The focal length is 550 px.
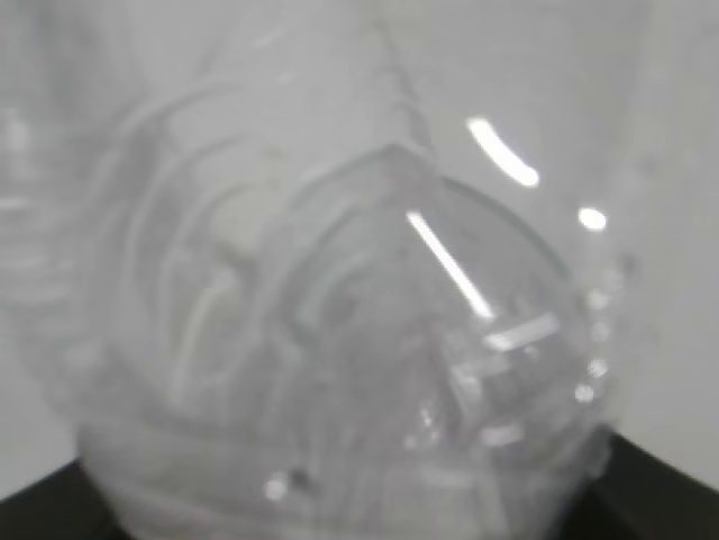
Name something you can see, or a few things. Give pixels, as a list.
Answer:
- bottle (338, 316)

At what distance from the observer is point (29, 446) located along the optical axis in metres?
0.249
